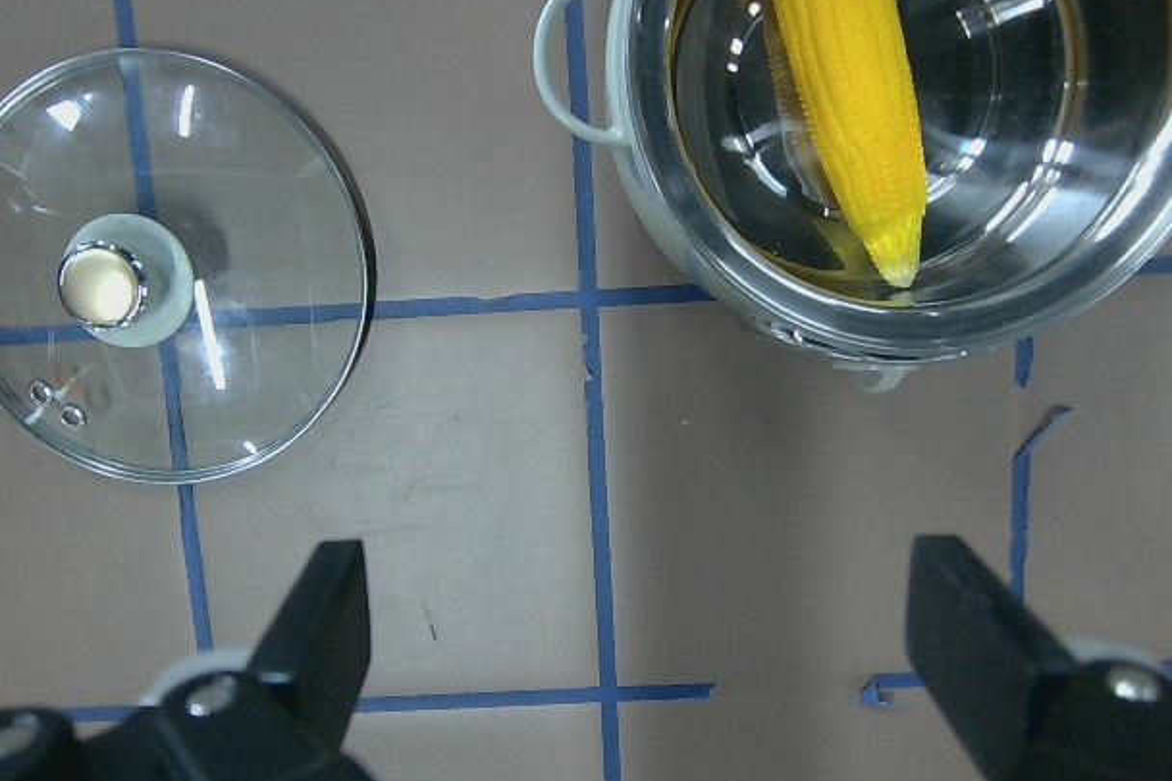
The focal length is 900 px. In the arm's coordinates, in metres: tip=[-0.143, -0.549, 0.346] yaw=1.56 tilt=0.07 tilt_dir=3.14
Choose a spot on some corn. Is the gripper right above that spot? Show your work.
Corn: at (845, 68)
Spot straight below the gripper: (606, 331)
Error right in the image ≈ 0.104 m
Error up in the image ≈ 0.125 m
Image right, in the arm's axes = (cos(yaw), sin(yaw)) = (cos(1.56), sin(1.56)) = (0.011, 1.000)
Image up, in the arm's axes = (-sin(yaw), cos(yaw)) = (-1.000, 0.011)
Move = error right · image right + error up · image up = 0.104 · (0.011, 1.000) + 0.125 · (-1.000, 0.011) = (-0.124, 0.105) m
New position = tip + move = (-0.143, -0.549) + (-0.124, 0.105) = (-0.267, -0.444) m
Distance to move = √((-0.124)² + 0.105²) = 0.162 m
Lined up (within 0.02 m)? 0.162 ≥ 0.02, so no
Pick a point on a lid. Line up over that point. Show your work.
Lid: at (249, 174)
Spot straight below the gripper: (606, 331)
Error right in the image ≈ -0.193 m
Error up in the image ≈ 0.090 m
Image right, in the arm's axes = (cos(yaw), sin(yaw)) = (cos(1.56), sin(1.56)) = (0.011, 1.000)
Image up, in the arm's axes = (-sin(yaw), cos(yaw)) = (-1.000, 0.011)
Move = error right · image right + error up · image up = -0.193 · (0.011, 1.000) + 0.090 · (-1.000, 0.011) = (-0.092, -0.192) m
New position = tip + move = (-0.143, -0.549) + (-0.092, -0.192) = (-0.235, -0.741) m
Distance to move = √((-0.092)² + (-0.192)²) = 0.213 m
Lined up already (within 0.02 m)? 0.213 ≥ 0.02, so no
